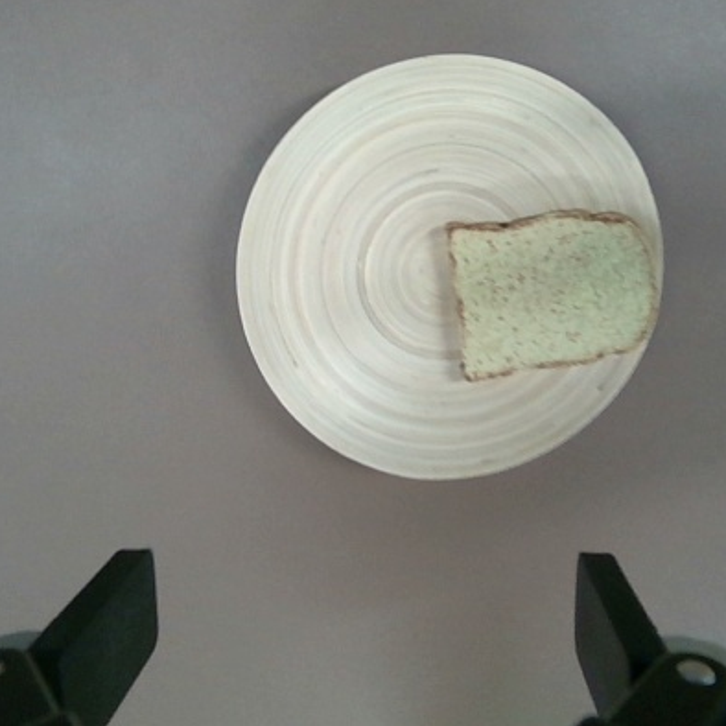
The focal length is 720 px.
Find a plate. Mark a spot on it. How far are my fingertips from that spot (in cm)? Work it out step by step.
Where the fingertips would meet: at (366, 594), depth ≈ 16.4 cm
Plate: at (428, 142), depth ≈ 49.8 cm
Ahead = object depth - fingertip depth = 49.8 - 16.4 = 33.4 cm
Right of the fingertips ≈ 2.2 cm
Down from the fingertips ≈ -18.9 cm
Distance = √(ahead² + right² + down²) = √(33.4² + 2.2² + (-18.9)²) = 38.4 cm
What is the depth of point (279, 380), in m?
0.516
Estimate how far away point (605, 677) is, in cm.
12.9
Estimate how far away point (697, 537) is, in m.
0.624
